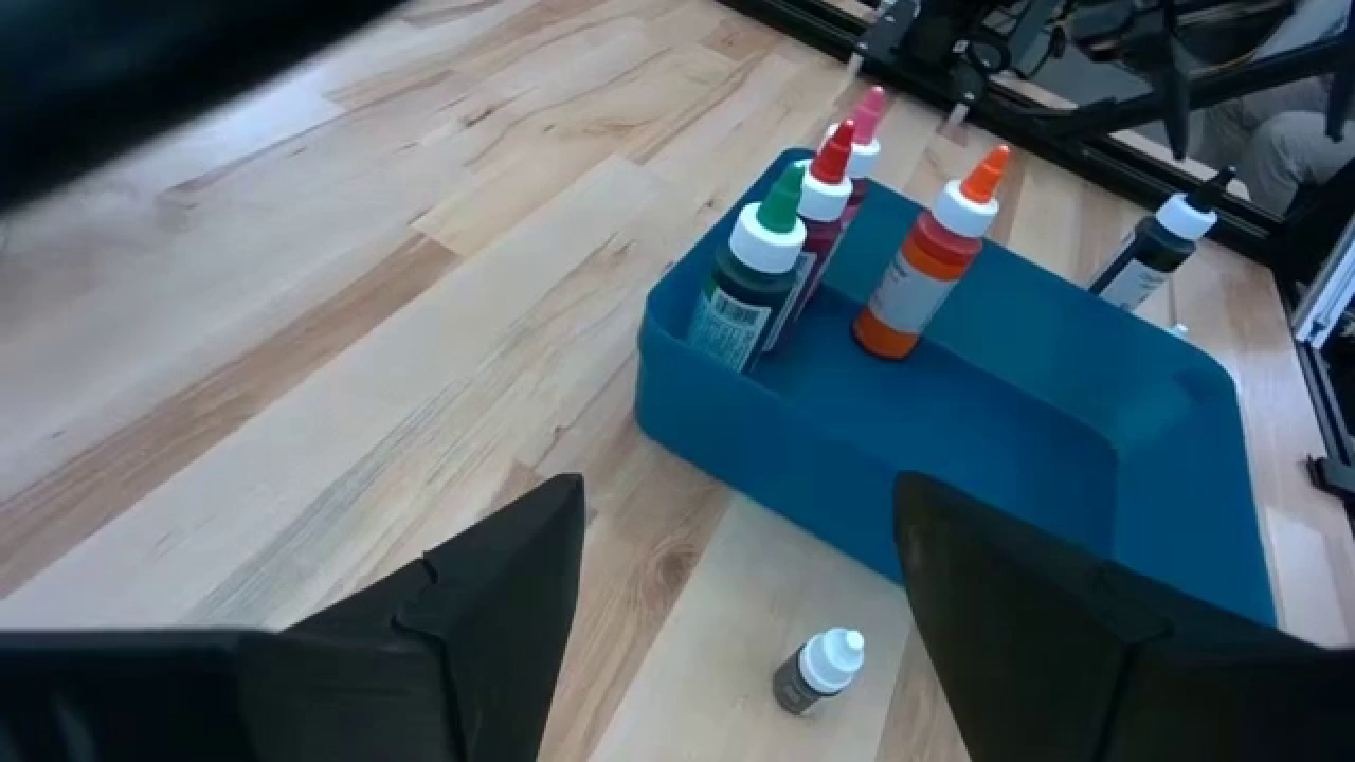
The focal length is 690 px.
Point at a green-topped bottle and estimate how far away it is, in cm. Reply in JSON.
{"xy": [746, 293], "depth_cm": 27.1}
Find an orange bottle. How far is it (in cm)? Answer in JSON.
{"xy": [943, 242], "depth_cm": 32.6}
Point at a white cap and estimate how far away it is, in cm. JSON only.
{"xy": [835, 648], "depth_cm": 22.1}
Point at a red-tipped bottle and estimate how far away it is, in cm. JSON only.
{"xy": [826, 191], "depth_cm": 29.0}
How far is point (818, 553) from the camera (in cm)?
29.1
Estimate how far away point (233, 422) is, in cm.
25.9
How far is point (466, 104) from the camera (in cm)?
44.1
